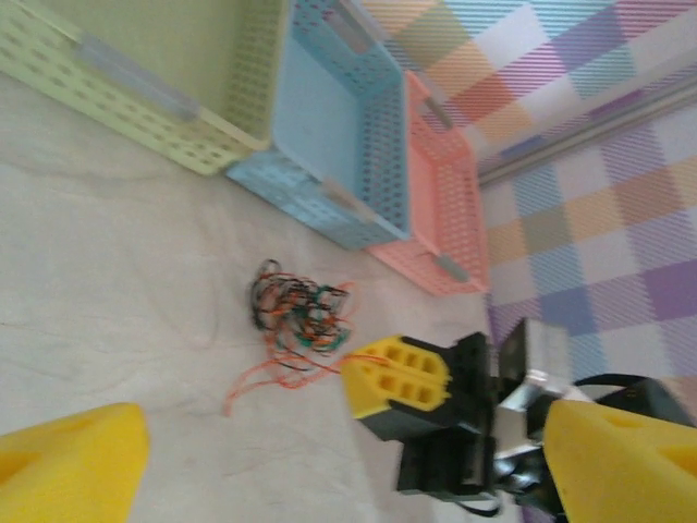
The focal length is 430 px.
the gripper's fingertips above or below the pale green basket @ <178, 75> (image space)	below
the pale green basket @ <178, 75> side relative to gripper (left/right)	left
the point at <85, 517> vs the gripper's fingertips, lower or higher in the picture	lower
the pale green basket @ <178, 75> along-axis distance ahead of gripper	37 cm
